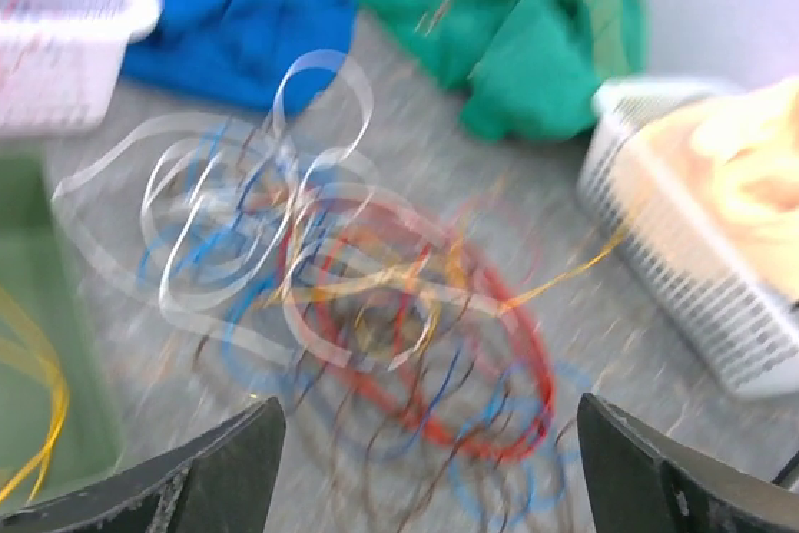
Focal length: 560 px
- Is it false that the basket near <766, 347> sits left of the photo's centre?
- yes
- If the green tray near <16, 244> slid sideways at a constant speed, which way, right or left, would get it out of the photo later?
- right
